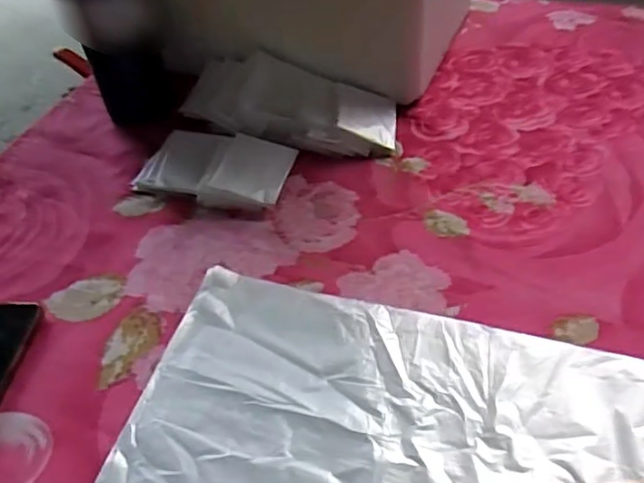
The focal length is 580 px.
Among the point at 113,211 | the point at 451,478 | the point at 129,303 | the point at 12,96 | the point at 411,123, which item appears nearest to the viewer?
the point at 451,478

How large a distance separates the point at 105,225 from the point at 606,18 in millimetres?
654

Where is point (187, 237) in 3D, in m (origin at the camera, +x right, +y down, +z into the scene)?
(-0.118, -0.004, 0.517)

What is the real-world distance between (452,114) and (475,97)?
4.0 centimetres

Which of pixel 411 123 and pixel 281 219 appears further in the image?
pixel 411 123

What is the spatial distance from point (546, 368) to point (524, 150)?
255 millimetres

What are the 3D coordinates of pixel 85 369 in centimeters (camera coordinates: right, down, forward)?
(-17.4, 9.4, 43.4)

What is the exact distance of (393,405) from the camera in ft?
1.250

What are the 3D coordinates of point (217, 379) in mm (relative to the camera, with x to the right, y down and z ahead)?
(-72, 96, 406)

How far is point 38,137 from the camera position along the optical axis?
65.4 centimetres

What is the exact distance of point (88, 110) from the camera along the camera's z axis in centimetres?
69.7

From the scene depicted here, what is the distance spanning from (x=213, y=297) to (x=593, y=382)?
0.910ft

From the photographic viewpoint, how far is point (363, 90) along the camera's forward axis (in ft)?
2.049

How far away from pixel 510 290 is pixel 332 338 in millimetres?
148

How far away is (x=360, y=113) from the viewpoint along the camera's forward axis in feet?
1.912

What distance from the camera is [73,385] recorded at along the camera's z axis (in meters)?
0.425

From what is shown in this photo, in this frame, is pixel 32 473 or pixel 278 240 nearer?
pixel 32 473

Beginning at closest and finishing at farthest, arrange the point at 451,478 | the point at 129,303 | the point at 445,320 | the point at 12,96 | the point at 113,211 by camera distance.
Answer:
the point at 451,478 < the point at 445,320 < the point at 129,303 < the point at 113,211 < the point at 12,96

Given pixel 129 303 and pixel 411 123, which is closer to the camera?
pixel 129 303

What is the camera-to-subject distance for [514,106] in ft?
2.029

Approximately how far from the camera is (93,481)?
37.4 centimetres

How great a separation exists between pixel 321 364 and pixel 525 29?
0.549m

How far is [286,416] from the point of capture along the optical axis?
0.385 metres
